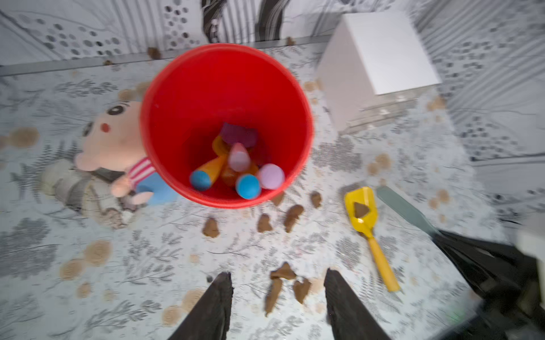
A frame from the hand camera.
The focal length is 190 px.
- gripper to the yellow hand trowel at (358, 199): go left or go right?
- Right.
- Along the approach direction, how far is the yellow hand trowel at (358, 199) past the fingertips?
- 11.7 in.
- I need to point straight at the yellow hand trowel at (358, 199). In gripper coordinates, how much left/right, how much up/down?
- 7.4 in to the right and 6.3 in down.
